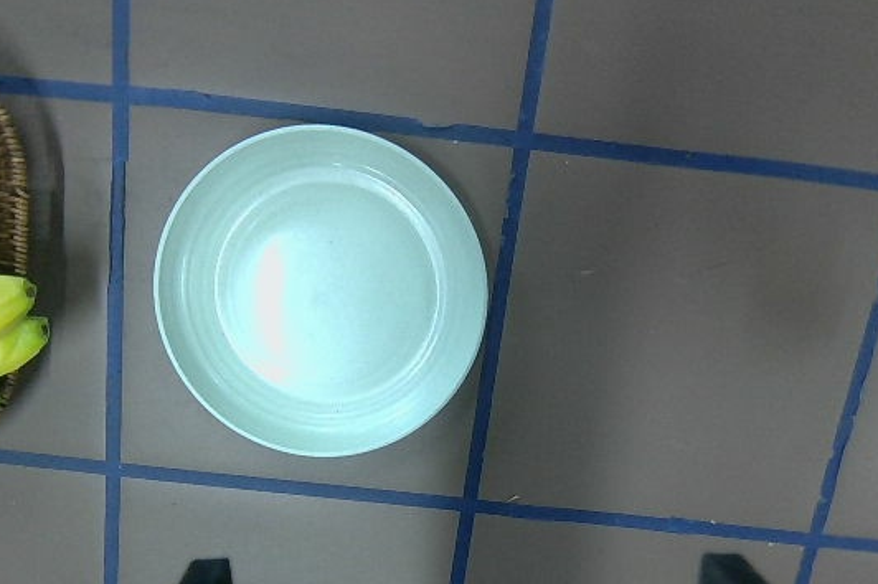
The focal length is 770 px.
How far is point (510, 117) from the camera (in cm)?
45.2
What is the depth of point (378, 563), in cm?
53.0
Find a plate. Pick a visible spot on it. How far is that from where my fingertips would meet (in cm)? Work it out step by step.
Where the fingertips would meet: at (464, 571), depth ≈ 15.9 cm
Plate: at (320, 277), depth ≈ 46.9 cm
Ahead = object depth - fingertip depth = 46.9 - 15.9 = 31.0 cm
Right of the fingertips ≈ -6.5 cm
Down from the fingertips ≈ -10.3 cm
Distance = √(ahead² + right² + down²) = √(31.0² + (-6.5)² + (-10.3)²) = 33.3 cm
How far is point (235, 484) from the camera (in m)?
0.512
